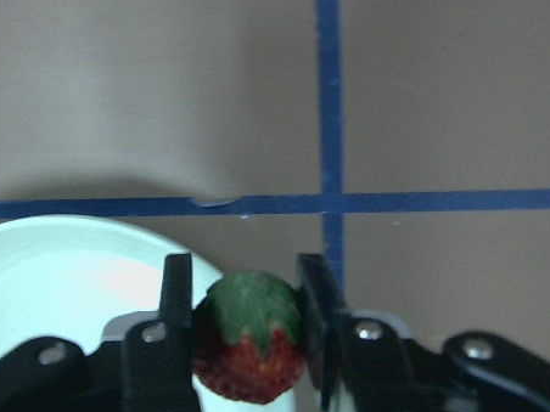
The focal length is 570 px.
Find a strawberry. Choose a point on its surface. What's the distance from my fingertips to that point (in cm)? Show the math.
Where the fingertips would meet: pixel (246, 289), depth: about 15.9 cm
Strawberry: pixel (248, 359), depth: about 13.1 cm
Ahead = object depth - fingertip depth = 13.1 - 15.9 = -2.8 cm
Right of the fingertips: about -0.2 cm
Down from the fingertips: about 0.9 cm
Straight-line distance = sqrt(ahead^2 + right^2 + down^2) = sqrt((-2.8)^2 + (-0.2)^2 + 0.9^2) = 2.9 cm
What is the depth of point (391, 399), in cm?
8.5
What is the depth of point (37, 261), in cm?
27.3
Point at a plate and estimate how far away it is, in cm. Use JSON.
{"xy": [23, 280], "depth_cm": 27.9}
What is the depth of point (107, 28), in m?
0.24
